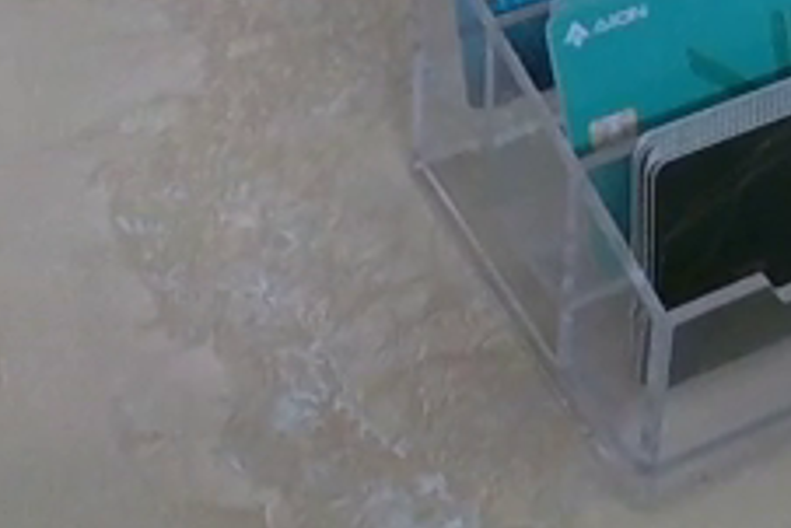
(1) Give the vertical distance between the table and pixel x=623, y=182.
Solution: Relative to the table, the height of pixel x=623, y=182 is 4.7 centimetres.
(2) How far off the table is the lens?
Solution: The camera is 25.4 centimetres above the table.
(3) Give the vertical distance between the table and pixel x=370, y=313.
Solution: Measured up from the table, pixel x=370, y=313 is at 0.0 centimetres.
